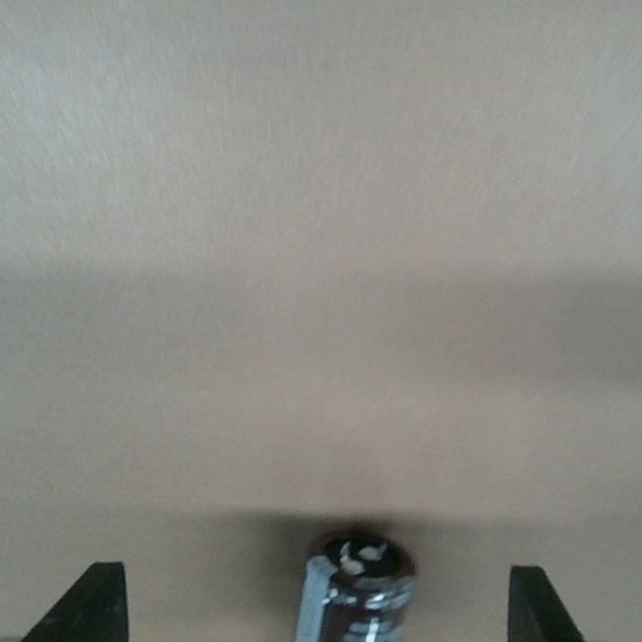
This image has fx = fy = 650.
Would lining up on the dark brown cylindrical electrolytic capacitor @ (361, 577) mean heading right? yes
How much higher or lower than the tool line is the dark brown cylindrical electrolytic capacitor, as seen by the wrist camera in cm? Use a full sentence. The gripper-frame vertical offset from the gripper line to the dark brown cylindrical electrolytic capacitor comes out to 0.4 cm up.
